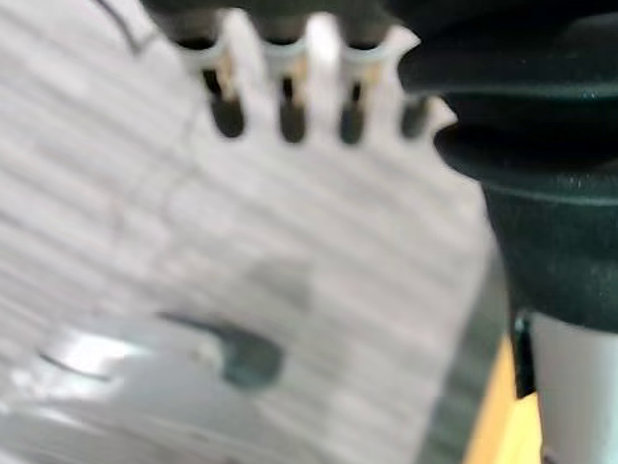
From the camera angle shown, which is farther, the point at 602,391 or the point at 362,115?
the point at 362,115

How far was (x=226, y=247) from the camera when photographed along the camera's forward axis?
1.867ft

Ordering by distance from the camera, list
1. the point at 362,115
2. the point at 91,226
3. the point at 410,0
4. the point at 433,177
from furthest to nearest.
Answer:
the point at 433,177 > the point at 91,226 > the point at 362,115 > the point at 410,0

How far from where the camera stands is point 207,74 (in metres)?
0.137

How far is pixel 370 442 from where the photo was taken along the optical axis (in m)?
0.578

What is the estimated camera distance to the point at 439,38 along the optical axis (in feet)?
0.212

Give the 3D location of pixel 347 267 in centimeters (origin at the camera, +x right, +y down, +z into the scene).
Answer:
(6.0, 5.4, 61.9)

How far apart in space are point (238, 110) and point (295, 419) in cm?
49.5

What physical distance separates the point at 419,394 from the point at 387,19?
60.9 cm

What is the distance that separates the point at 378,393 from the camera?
59.5 centimetres

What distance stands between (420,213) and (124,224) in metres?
0.458

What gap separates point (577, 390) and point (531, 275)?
0.082 feet

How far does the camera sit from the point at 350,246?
2.055 ft

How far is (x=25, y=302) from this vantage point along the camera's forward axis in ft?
1.569

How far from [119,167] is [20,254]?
0.518 feet

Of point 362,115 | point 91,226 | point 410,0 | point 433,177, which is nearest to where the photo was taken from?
point 410,0

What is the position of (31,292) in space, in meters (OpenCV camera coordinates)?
(-0.334, 0.072, 0.482)

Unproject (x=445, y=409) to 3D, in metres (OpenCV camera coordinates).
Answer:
(0.206, 0.266, 0.618)

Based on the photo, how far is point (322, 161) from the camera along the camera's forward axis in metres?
0.641

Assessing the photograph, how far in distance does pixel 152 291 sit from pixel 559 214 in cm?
52.8

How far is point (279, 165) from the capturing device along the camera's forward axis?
61.7 centimetres

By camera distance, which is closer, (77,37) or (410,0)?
(410,0)

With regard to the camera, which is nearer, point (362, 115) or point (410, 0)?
point (410, 0)
